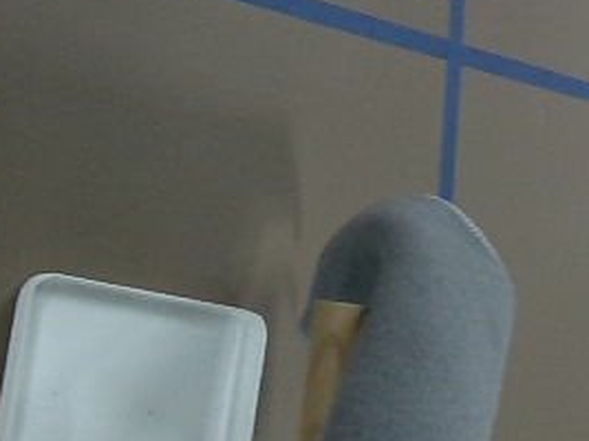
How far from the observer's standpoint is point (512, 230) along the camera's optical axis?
0.529m

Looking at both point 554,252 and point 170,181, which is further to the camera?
point 554,252

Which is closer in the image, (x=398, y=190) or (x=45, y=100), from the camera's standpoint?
(x=45, y=100)

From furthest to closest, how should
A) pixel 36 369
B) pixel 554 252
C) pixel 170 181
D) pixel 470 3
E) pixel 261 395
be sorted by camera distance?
1. pixel 554 252
2. pixel 470 3
3. pixel 261 395
4. pixel 170 181
5. pixel 36 369

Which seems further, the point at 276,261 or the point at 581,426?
the point at 581,426

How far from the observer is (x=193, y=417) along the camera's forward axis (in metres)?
0.399

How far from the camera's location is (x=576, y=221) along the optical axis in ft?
1.855

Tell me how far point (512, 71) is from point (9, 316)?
0.967 feet

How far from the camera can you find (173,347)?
0.393m

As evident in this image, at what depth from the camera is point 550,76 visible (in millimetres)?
549

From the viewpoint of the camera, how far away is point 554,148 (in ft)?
1.812

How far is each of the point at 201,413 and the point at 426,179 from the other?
162mm

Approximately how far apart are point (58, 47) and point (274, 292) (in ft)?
0.438

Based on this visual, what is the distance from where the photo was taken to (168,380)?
391 mm

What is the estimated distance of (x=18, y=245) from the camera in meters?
0.354

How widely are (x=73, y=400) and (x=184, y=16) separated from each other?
0.152 metres

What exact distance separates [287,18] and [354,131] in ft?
0.191

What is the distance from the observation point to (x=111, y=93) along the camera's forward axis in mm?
379

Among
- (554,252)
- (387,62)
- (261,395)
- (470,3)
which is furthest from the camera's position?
(554,252)

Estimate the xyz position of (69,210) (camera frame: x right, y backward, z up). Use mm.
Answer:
(-81, -367, 4)

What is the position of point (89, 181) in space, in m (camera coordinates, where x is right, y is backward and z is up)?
(-0.075, -0.372, 0.014)

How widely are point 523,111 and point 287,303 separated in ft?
0.598

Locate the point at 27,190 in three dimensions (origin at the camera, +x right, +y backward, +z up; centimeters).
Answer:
(-9.3, -35.7, 1.0)
